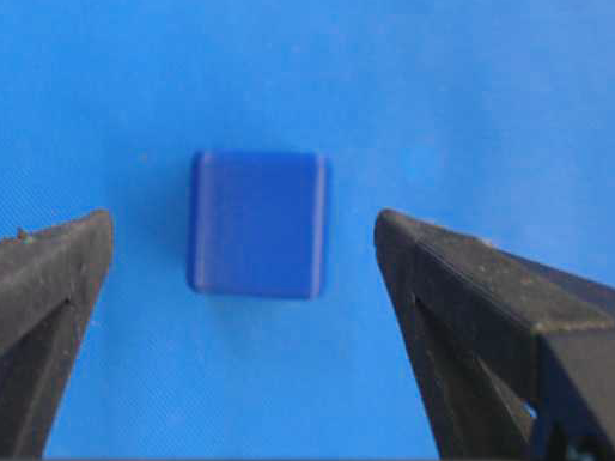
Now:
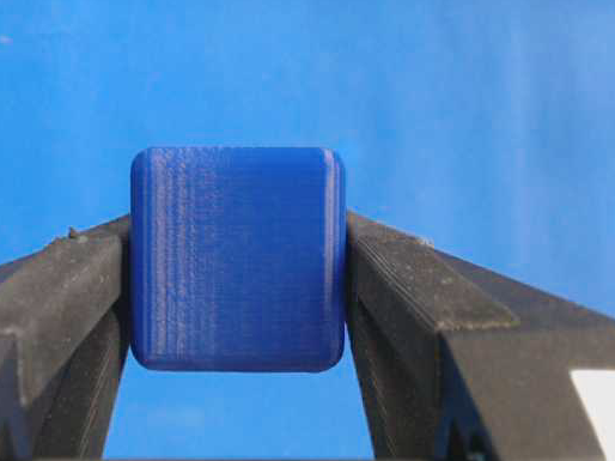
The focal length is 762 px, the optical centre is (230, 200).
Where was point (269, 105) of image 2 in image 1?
[302, 93]
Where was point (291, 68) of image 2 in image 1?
[334, 38]
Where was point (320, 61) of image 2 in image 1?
[376, 27]
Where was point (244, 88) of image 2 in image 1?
[265, 66]
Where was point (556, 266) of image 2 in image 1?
out of view
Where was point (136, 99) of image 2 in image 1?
[107, 83]
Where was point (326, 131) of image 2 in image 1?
[385, 130]
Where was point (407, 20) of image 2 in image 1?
out of view
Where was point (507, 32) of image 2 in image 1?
out of view
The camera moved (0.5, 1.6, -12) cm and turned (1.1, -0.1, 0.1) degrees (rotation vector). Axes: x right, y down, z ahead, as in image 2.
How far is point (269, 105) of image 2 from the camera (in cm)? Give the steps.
Match in image 1: (302, 93)
Lens distortion: small
Corrected for the turn = (302, 93) rotated by (-1.1, 0.1, -0.1) degrees = (303, 108)
Disparity in x = 303 − 269 = 34 px
Pixels from centre = 303 − 230 = 73 px
Depth = (focal length × move right − pixels from centre × move ahead) / disparity = (762 × 0.5 − 73 × (-12)) / 34 = (381 − (-876)) / 34 = 1257 / 34 = 37.0 cm
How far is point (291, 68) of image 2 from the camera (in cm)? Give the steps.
Match in image 1: (334, 38)
Lens distortion: small
Corrected for the turn = (334, 38) rotated by (-1.1, 0.1, -0.1) degrees = (335, 53)
Disparity in x = 335 − 291 = 44 px
Pixels from centre = 335 − 230 = 105 px
Depth = (focal length × move right − pixels from centre × move ahead) / disparity = (762 × 0.5 − 105 × (-12)) / 44 = (381 − (-1260)) / 44 = 1641 / 44 = 37.3 cm
